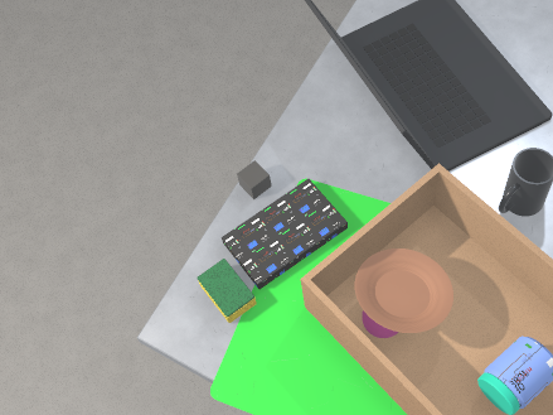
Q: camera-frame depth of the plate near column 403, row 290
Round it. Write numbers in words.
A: One hundred thirty-eight centimetres
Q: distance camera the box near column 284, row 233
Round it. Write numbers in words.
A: One hundred forty-eight centimetres
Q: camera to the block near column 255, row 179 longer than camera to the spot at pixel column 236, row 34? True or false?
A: False
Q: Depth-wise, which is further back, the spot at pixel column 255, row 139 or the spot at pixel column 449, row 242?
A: The spot at pixel column 255, row 139
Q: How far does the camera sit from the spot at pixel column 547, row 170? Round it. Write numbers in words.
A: One hundred forty-five centimetres
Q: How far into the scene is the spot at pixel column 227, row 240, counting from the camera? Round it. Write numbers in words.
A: One hundred forty-nine centimetres
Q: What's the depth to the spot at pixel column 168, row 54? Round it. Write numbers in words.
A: Two hundred eighty centimetres
